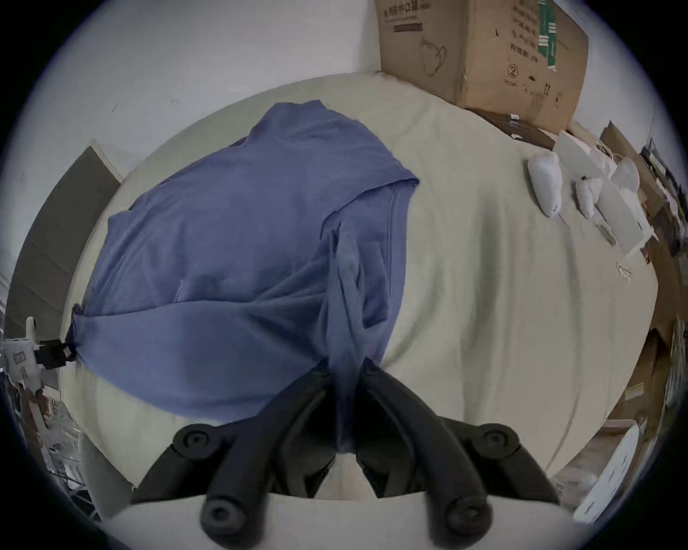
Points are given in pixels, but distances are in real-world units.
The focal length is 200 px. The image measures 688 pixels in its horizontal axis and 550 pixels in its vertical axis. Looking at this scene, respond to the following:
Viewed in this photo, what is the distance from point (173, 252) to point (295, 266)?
160 mm

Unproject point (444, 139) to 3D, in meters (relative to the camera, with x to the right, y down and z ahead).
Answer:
(0.142, -0.192, 0.222)

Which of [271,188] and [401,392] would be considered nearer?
[401,392]

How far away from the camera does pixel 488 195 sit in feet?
0.550

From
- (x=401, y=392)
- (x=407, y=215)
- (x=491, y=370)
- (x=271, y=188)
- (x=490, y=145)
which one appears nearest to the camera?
(x=401, y=392)

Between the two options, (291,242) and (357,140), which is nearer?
(291,242)

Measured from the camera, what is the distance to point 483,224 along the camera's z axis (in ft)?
0.495

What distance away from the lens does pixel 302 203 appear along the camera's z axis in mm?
182

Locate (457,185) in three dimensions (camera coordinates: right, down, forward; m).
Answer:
(0.116, -0.092, 0.175)

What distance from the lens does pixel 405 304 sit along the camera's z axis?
129mm

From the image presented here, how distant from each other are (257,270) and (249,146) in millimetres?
219

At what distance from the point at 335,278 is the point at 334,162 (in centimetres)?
14.2

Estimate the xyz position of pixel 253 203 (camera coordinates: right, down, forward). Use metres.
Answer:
(-0.095, -0.075, 0.192)

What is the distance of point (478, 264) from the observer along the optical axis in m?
0.135

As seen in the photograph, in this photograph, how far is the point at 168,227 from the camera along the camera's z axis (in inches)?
7.82

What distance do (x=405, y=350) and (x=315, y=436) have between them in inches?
2.94

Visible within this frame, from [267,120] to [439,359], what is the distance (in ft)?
1.303

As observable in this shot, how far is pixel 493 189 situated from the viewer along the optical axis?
17.2 centimetres

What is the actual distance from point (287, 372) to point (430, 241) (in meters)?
0.140

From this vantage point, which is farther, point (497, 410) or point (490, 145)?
point (490, 145)

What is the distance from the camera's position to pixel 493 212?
0.156 m

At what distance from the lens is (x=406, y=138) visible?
22.3cm

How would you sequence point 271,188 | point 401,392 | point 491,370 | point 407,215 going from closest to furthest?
point 401,392 < point 491,370 < point 407,215 < point 271,188
